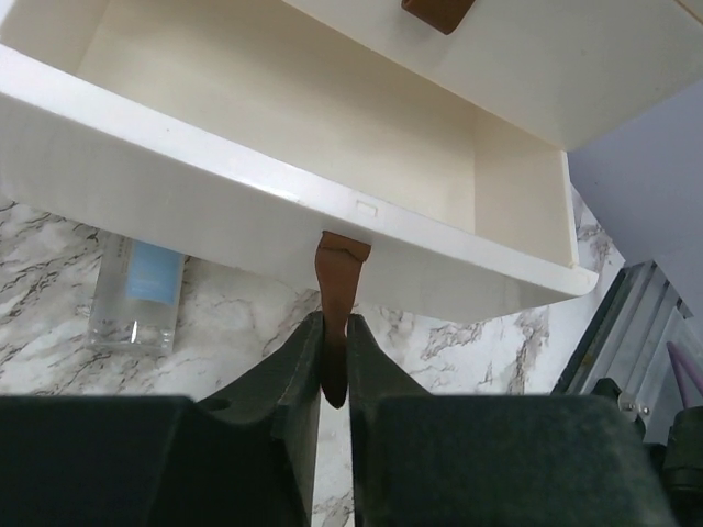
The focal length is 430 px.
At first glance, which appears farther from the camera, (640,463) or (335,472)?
(335,472)

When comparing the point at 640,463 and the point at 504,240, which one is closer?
the point at 640,463

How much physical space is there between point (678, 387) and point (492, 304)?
0.430m

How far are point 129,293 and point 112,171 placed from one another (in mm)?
94

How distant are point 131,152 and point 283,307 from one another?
177 millimetres

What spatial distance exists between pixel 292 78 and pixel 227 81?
0.121 ft

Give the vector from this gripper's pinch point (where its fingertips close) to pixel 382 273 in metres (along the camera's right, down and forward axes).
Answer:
(0.019, -0.017, 0.044)

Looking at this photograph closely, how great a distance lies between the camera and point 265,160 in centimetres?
14.0

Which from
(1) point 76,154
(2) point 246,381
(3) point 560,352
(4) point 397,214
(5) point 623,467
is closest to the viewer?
(5) point 623,467

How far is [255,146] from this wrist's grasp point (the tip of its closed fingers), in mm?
116

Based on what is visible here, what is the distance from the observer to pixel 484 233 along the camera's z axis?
26.9cm

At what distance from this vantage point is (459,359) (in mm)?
353

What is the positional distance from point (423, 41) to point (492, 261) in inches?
3.76

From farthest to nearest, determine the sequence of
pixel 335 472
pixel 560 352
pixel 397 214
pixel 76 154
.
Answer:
pixel 560 352, pixel 335 472, pixel 397 214, pixel 76 154

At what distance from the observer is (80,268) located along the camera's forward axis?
239 mm

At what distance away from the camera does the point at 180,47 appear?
0.214 m

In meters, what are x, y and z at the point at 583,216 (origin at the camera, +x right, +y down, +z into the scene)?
(0.275, -0.063, 0.514)

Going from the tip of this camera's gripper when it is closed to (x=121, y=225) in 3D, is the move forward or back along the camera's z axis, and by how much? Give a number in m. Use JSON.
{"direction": "forward", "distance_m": 0.025}

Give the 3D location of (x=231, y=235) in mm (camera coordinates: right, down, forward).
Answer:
(-50, -13, 172)

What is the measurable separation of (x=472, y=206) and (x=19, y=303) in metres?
0.266

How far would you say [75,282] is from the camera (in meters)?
0.236

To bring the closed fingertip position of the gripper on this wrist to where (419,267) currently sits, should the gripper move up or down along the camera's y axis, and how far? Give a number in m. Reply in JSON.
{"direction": "up", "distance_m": 0.019}

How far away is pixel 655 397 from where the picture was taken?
46.9 cm

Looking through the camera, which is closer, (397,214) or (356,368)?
(356,368)

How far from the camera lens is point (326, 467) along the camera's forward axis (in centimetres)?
27.2

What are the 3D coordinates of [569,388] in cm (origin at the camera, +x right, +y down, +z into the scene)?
(20.6, 11.5, 41.1)

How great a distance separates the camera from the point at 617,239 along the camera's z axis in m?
0.537
